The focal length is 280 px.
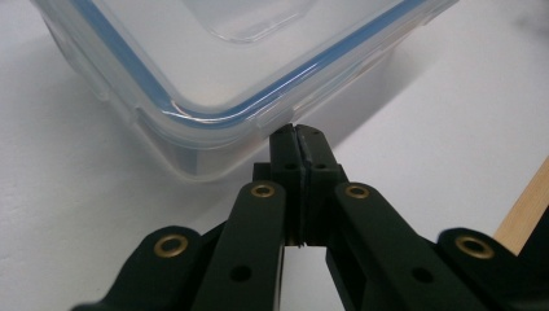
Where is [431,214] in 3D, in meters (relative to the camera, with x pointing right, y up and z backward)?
(0.094, -0.035, -0.168)

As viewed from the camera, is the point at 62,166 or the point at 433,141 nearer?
the point at 62,166

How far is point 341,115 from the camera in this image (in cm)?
17.1

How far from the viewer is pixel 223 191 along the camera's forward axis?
0.466 ft

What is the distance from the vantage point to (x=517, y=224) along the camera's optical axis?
7.39 inches

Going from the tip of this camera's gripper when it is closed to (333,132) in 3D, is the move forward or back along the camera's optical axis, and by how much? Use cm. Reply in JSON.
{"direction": "forward", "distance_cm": 5.8}

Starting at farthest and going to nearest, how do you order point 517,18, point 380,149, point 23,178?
point 517,18 > point 380,149 > point 23,178

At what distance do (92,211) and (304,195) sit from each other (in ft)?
0.331

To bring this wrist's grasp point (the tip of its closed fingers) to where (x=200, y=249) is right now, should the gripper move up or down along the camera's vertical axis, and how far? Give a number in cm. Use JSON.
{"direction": "down", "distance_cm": 2.5}

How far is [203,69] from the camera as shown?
0.164 m

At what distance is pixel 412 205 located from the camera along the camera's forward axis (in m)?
0.165

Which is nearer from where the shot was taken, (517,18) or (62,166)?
(62,166)

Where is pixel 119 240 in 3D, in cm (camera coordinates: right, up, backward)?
(-7.0, -3.8, -12.6)

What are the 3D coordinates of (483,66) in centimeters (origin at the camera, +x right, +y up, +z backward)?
(16.5, 7.1, -22.1)

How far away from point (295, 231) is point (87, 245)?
96mm

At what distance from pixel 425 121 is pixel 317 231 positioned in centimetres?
13.9

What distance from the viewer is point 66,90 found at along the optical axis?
0.139 meters

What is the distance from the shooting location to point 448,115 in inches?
7.59

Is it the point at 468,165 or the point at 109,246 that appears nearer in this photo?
the point at 109,246

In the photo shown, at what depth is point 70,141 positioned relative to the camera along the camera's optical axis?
13.3 centimetres

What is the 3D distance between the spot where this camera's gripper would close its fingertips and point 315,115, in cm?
6.5

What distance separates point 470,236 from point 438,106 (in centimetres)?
15.5

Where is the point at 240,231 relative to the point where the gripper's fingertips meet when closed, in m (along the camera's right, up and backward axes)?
(-0.013, -0.022, 0.043)

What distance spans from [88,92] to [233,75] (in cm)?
7.6

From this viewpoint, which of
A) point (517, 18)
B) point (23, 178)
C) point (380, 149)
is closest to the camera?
point (23, 178)

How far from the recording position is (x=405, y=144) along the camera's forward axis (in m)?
0.176

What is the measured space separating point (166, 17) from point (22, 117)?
91 millimetres
